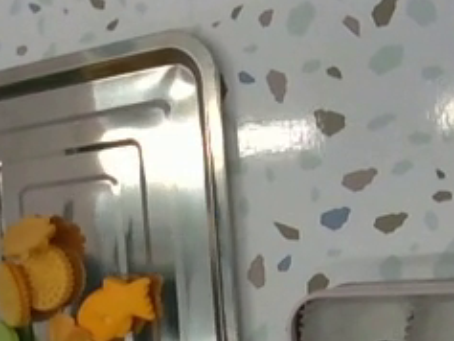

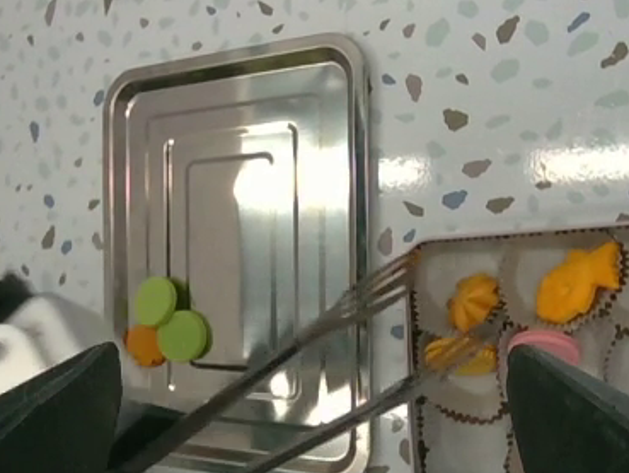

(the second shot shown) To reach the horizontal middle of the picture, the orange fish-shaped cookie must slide left.
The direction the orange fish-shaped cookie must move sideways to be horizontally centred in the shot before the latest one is right.
